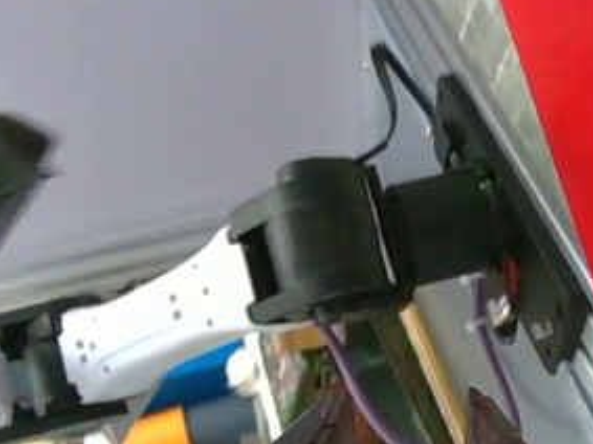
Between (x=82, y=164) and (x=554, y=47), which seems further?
(x=82, y=164)

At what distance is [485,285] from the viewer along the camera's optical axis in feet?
1.752

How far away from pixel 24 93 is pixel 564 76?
0.564m

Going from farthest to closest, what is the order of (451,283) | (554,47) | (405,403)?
(405,403)
(451,283)
(554,47)

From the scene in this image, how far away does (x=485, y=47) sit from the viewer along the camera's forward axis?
1.547 feet

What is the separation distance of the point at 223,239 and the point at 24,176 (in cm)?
26.9

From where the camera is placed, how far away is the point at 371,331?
829 millimetres

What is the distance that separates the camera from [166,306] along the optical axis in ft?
1.682

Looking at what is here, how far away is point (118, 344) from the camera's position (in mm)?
542

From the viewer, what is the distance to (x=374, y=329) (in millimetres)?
820

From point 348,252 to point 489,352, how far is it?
181mm

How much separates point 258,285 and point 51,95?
1.089 ft

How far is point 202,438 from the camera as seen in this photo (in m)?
2.433

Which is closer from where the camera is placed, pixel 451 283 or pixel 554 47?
pixel 554 47

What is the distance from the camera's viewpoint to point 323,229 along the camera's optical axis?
1.418 ft

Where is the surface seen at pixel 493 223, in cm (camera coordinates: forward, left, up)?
(46.3, -11.2, 0.0)

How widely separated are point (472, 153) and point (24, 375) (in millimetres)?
339

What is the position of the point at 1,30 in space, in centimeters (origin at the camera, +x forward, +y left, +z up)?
(66.1, 21.2, 13.8)

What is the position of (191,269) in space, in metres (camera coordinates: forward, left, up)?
(0.497, 0.059, -0.028)

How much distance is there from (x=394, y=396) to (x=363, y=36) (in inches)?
12.91

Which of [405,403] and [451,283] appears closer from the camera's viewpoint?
[451,283]

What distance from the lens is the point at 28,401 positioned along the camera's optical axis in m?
0.587

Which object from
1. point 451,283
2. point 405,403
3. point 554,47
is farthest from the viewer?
point 405,403
